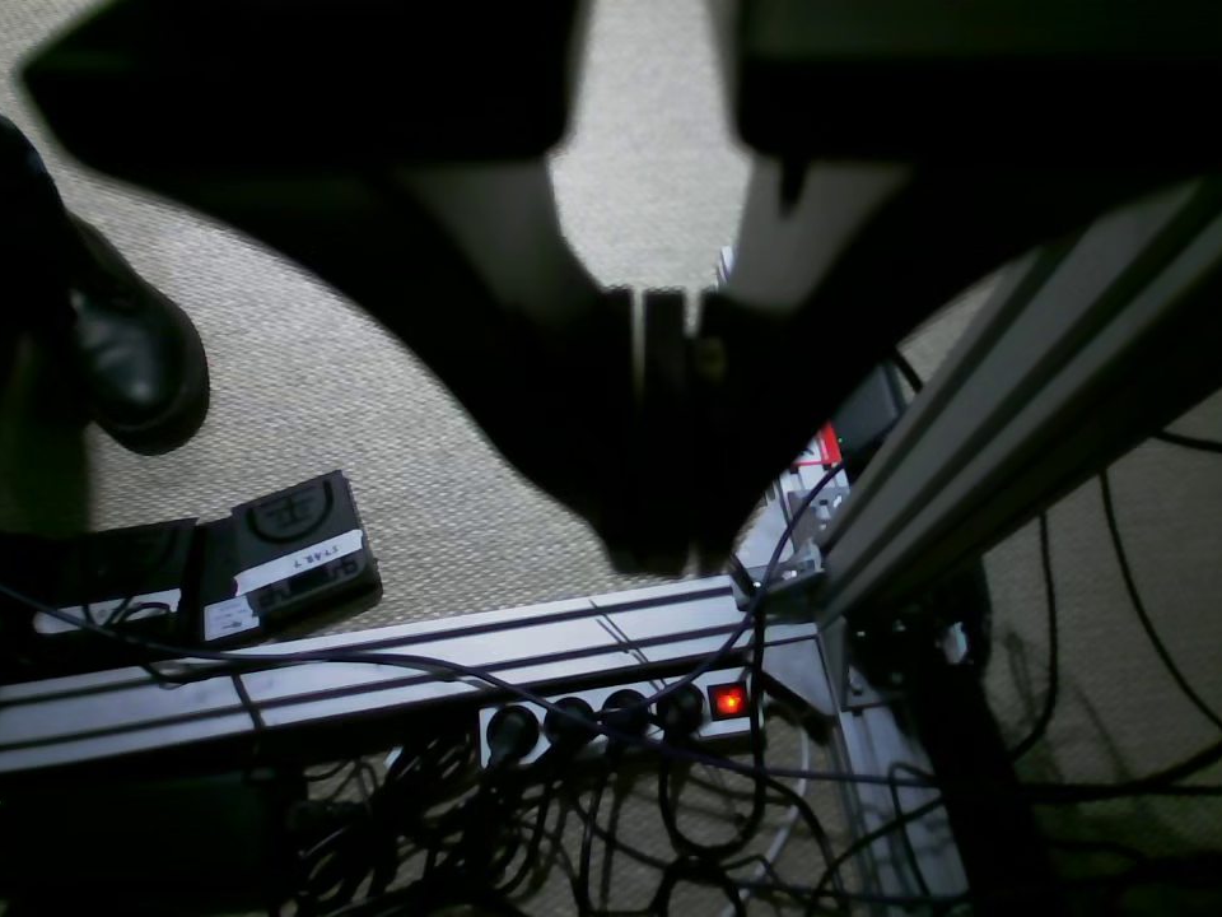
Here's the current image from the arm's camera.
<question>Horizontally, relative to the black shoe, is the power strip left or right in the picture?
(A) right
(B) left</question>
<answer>(A) right</answer>
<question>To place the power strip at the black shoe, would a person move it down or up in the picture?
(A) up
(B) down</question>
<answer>(A) up</answer>
